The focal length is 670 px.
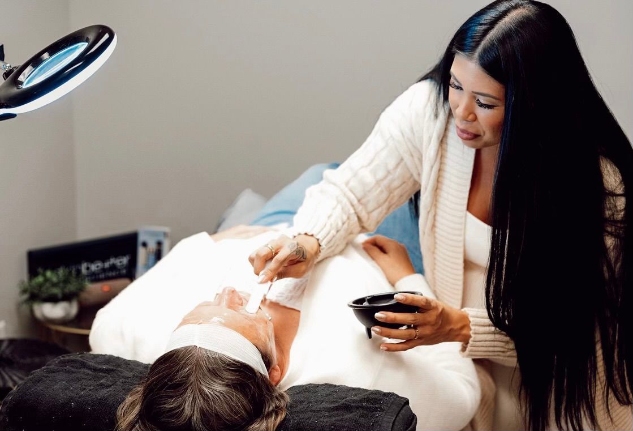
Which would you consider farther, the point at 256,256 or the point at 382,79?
the point at 382,79

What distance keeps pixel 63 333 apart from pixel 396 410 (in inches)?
75.7

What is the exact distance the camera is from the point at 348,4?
2553mm

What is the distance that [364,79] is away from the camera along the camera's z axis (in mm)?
2602

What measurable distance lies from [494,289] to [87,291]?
171cm

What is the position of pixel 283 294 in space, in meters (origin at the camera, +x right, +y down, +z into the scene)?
(-0.08, 0.19, 1.60)

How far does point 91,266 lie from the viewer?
2666mm

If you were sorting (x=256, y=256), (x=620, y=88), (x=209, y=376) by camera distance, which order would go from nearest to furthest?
(x=209, y=376) → (x=256, y=256) → (x=620, y=88)

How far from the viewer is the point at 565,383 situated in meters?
1.54

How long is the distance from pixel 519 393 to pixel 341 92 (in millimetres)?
1429

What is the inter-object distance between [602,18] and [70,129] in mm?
2114

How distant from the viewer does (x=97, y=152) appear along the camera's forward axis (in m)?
2.83

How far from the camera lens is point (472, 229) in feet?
5.36

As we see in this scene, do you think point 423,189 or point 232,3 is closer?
point 423,189

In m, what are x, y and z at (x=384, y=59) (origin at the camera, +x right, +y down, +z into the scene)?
(0.26, -0.60, 2.57)

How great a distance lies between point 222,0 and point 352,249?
4.49ft

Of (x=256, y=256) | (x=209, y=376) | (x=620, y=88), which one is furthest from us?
(x=620, y=88)

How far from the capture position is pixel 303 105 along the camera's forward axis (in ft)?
8.82

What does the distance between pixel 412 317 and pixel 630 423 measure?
2.37 ft

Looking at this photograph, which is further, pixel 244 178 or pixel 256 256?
pixel 244 178

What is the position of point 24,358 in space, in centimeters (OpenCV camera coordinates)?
(-94, 46, 216)

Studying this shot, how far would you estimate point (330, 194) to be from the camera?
173 centimetres

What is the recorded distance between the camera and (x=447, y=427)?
4.79 ft
